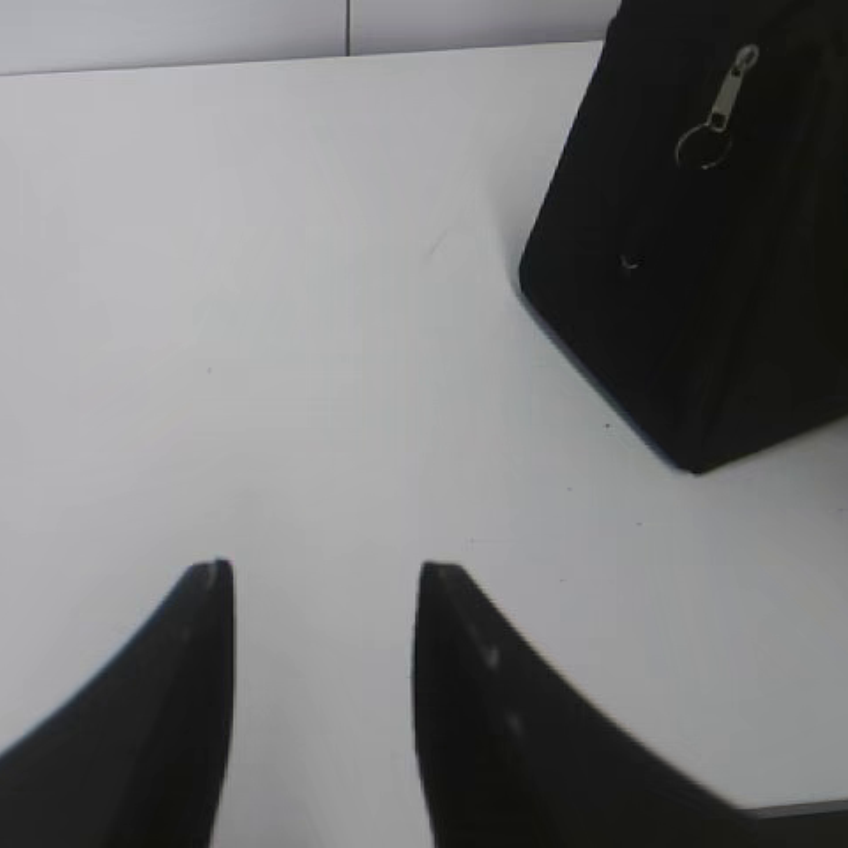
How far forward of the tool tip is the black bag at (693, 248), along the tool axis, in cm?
27.2
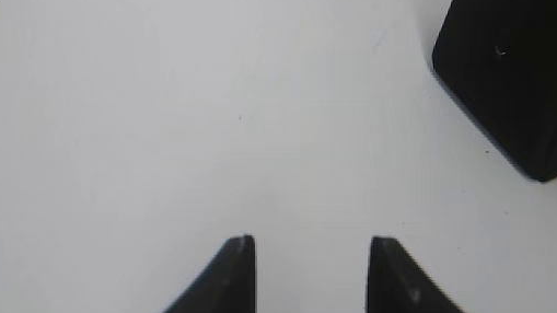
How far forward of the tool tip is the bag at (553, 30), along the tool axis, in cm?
26.3
